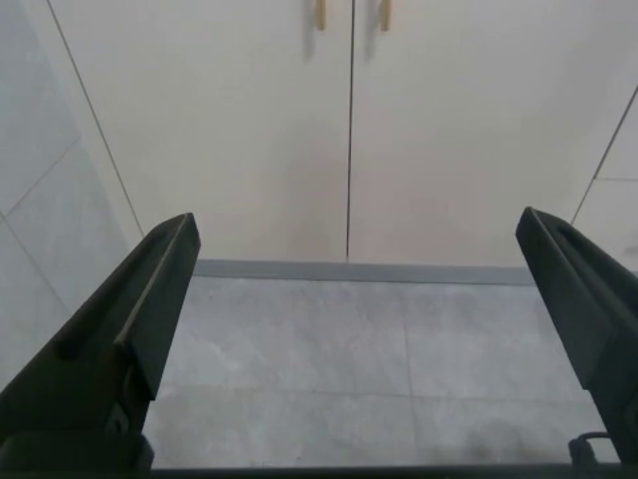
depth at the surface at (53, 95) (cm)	65.0
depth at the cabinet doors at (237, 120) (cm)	69.3
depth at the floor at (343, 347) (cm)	90.9
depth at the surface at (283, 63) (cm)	62.4
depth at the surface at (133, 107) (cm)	68.5
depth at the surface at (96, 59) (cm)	63.3
